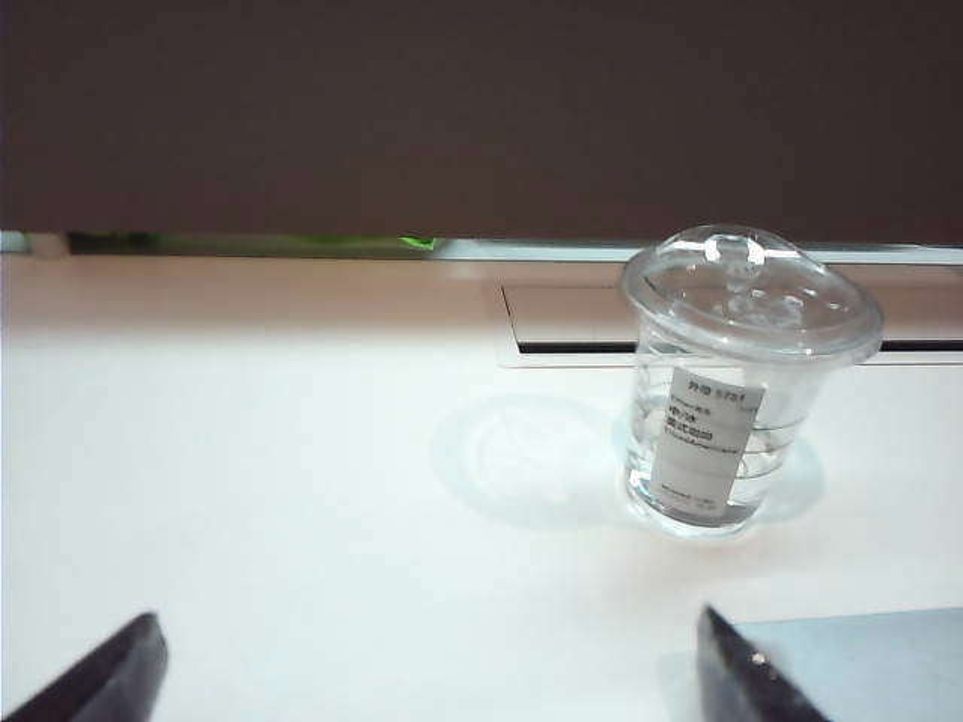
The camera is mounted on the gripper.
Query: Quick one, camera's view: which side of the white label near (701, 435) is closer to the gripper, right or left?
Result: left
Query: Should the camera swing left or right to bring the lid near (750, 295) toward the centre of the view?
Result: right
